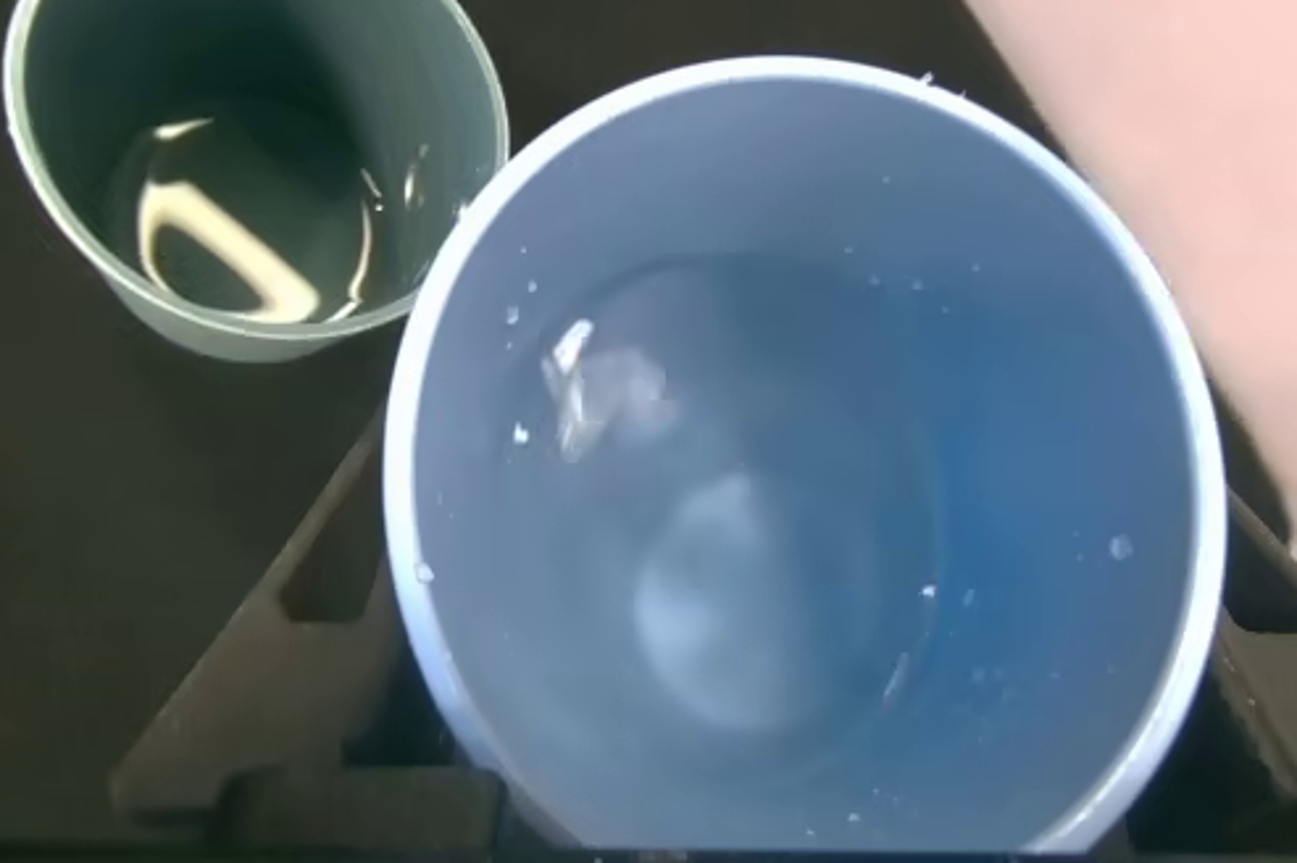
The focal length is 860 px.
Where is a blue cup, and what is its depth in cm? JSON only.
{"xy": [803, 464], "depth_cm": 12.4}
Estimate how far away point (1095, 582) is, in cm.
8.7
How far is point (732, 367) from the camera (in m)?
0.119
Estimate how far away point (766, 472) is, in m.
0.124
